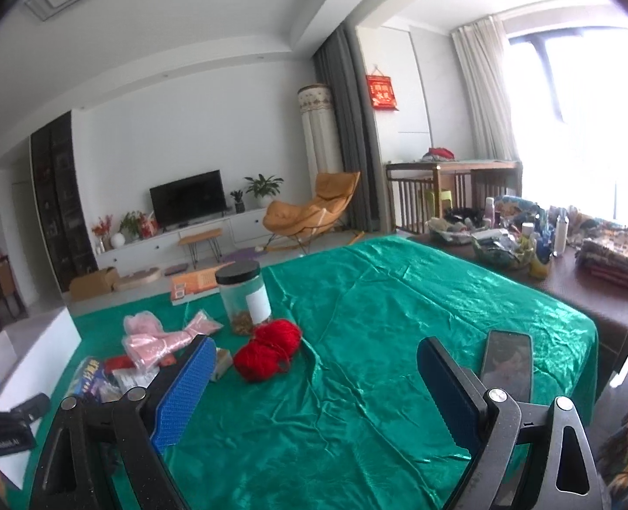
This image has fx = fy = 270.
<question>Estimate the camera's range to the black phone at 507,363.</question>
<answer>0.9 feet.</answer>
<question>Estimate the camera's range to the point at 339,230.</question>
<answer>10.0 feet.</answer>
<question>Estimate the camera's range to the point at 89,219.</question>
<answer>8.0 feet.</answer>
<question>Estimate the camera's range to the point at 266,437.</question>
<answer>0.8 feet.</answer>
